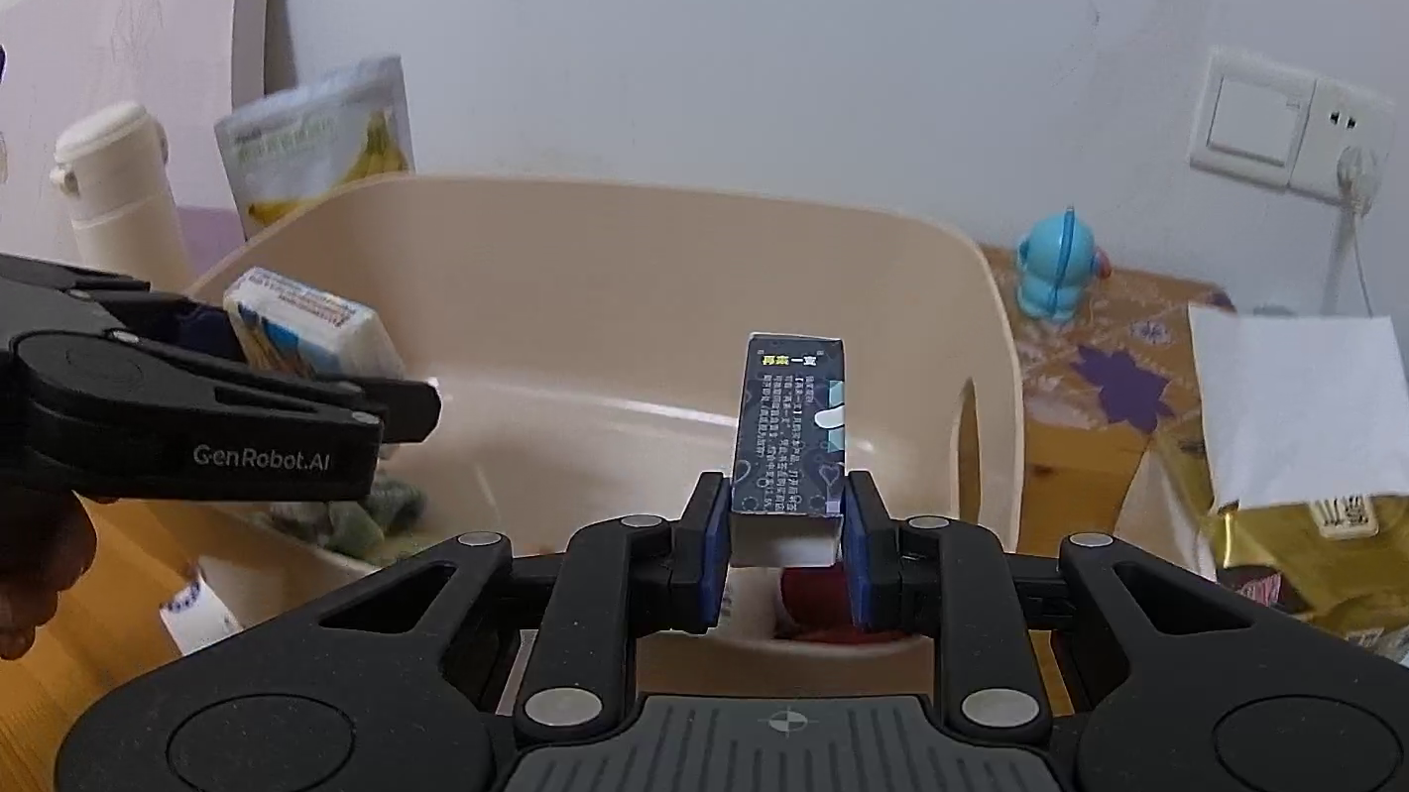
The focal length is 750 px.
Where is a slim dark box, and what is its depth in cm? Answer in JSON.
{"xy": [790, 412], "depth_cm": 14.6}
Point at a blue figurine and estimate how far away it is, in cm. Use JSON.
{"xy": [1060, 256], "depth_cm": 42.3}
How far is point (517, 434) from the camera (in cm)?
34.3
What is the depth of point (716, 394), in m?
0.35
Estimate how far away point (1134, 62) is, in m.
0.45
